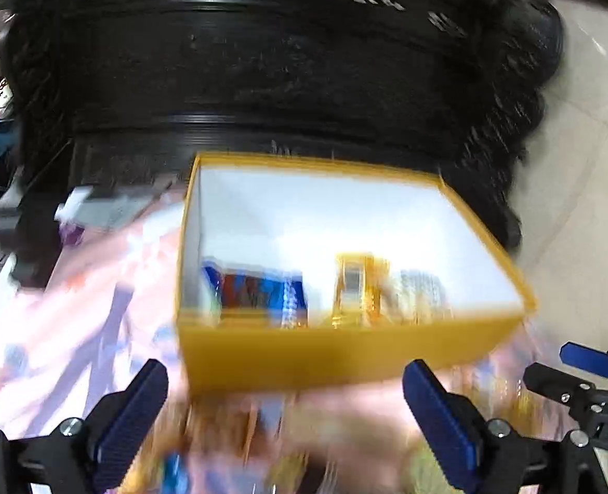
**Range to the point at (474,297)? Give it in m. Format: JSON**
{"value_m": 0.342}

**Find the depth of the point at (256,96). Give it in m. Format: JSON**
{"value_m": 0.398}

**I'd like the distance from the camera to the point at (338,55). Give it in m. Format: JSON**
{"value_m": 0.381}

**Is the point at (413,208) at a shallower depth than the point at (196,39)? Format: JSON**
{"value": false}

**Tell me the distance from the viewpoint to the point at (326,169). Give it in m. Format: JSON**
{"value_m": 0.370}

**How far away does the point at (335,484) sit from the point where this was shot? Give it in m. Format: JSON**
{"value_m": 0.182}

